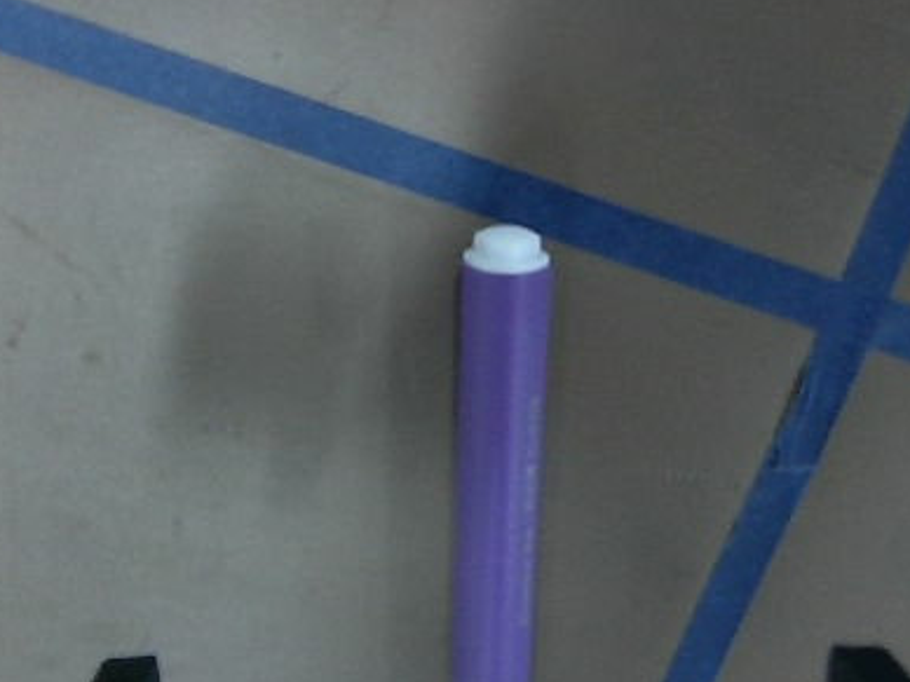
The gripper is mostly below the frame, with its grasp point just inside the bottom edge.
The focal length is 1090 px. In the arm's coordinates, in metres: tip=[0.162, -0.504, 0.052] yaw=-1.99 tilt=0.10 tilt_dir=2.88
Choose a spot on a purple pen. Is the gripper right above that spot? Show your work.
Purple pen: at (507, 275)
Where the gripper would land: (464, 528)
Error right in the image: about 0.008 m
Error up in the image: about 0.051 m
Image right, in the arm's axes = (cos(yaw), sin(yaw)) = (cos(-1.99), sin(-1.99)) = (-0.407, -0.913)
Image up, in the arm's axes = (-sin(yaw), cos(yaw)) = (0.913, -0.407)
Move = error right * image right + error up * image up = 0.008 * (-0.407, -0.913) + 0.051 * (0.913, -0.407) = (0.043, -0.028) m
New position = tip + move = (0.162, -0.504) + (0.043, -0.028) = (0.205, -0.532) m
Distance to move = sqrt(0.043^2 + (-0.028)^2) = 0.051 m
Lined up (within 0.02 m)? 0.051 >= 0.02, so no
